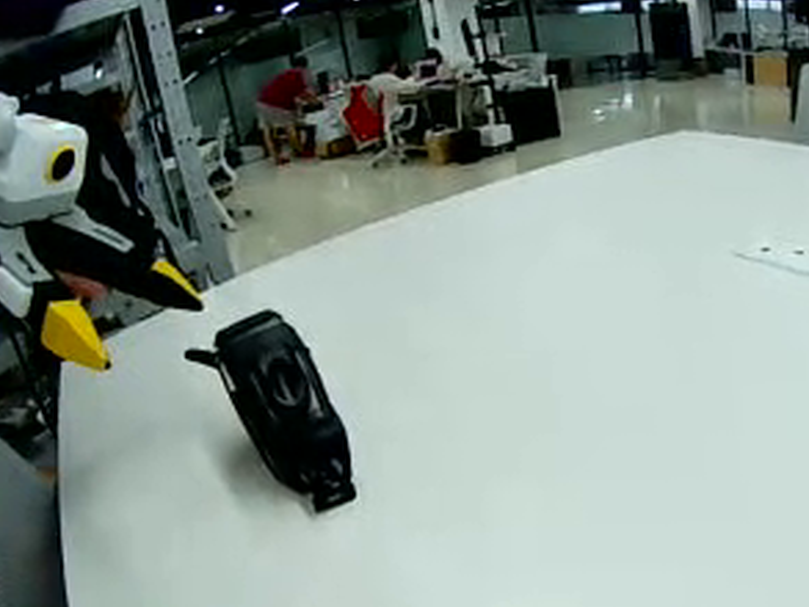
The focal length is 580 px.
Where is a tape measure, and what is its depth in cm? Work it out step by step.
Location: (280, 401)
Edges: (228, 326), (353, 498)
Apparent span = sqrt((353 - 228)^2 + (498 - 326)^2) = 213 px
Physical span ≈ 11.3 cm
Distance = focal length * physical span / apparent span = 580 * 11.3 / 213 = 30.8 cm
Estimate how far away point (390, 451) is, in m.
0.327
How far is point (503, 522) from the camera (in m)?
0.265
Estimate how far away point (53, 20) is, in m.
0.711
